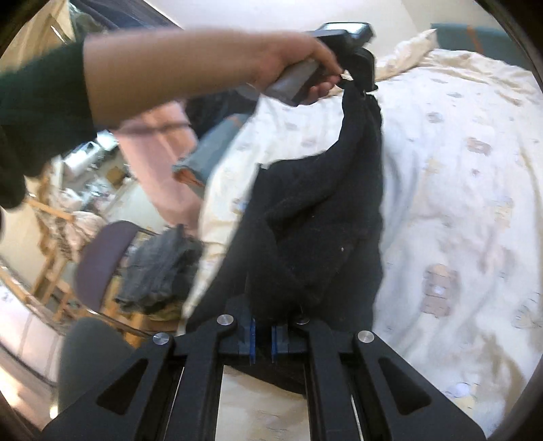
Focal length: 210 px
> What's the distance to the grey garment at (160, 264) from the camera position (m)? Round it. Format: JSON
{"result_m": 0.50}
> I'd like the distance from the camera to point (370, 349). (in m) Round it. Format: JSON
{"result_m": 0.06}
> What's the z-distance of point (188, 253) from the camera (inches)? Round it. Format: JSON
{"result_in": 22}
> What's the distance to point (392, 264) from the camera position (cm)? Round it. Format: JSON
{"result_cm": 23}
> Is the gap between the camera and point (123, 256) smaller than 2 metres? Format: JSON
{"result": true}
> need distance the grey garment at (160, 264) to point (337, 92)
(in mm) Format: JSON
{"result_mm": 1091}
